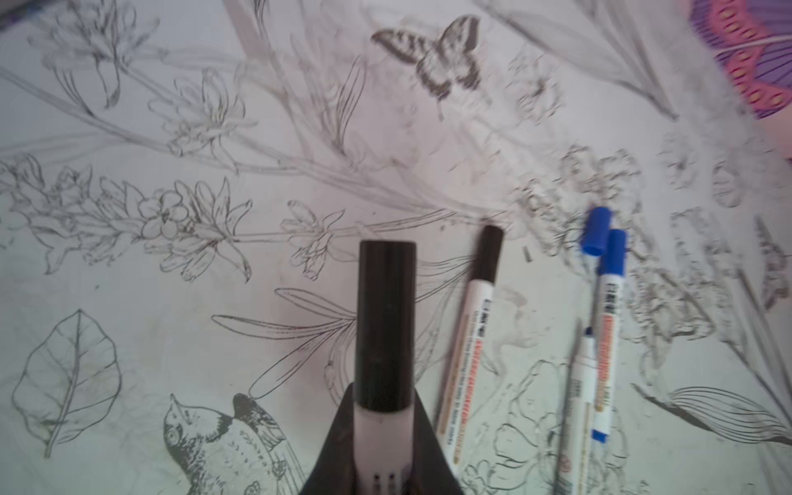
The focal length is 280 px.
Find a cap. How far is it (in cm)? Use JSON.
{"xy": [595, 238], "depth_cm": 20.3}
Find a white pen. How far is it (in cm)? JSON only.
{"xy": [578, 420], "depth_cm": 17.3}
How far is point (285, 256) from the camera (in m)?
0.144
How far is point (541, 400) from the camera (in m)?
0.179
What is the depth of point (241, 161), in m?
0.145
